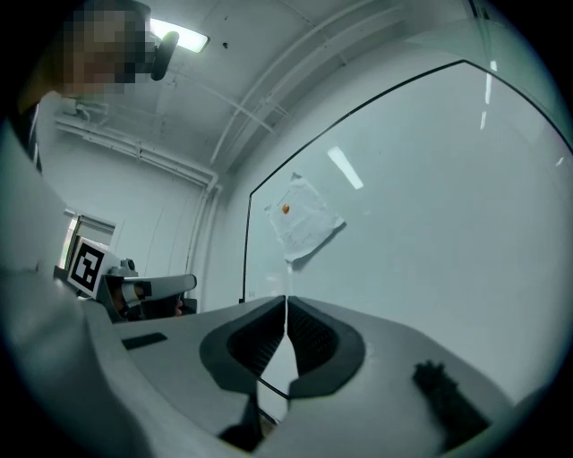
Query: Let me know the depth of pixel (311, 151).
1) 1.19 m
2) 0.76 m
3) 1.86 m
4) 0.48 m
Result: 4) 0.48 m
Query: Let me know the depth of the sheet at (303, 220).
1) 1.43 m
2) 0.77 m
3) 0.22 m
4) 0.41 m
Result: 4) 0.41 m
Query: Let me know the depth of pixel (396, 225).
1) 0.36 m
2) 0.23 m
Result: 2) 0.23 m
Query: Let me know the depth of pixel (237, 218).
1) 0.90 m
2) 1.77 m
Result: 2) 1.77 m
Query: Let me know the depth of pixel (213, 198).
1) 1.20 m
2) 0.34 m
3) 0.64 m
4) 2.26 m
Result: 4) 2.26 m
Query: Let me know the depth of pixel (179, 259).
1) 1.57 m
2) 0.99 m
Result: 1) 1.57 m
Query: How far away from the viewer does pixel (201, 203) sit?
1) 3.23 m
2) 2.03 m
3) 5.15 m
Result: 2) 2.03 m
